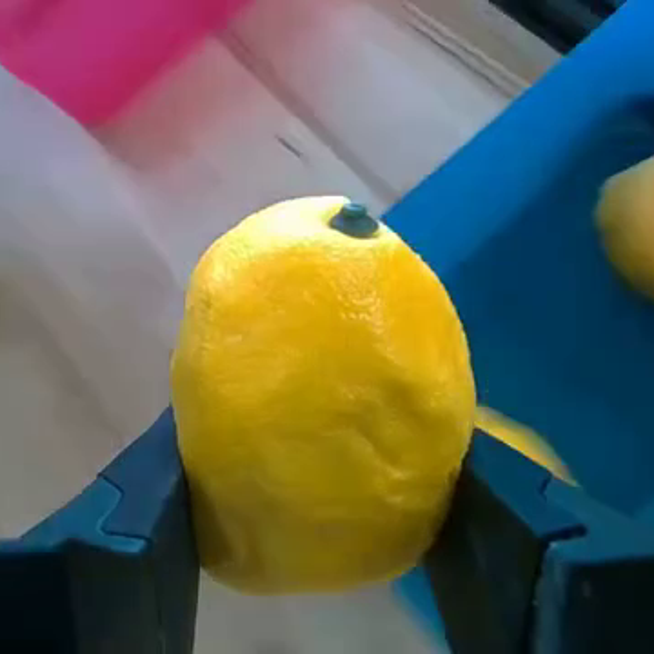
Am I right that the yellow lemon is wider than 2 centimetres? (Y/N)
Y
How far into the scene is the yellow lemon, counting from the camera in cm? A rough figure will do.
7 centimetres
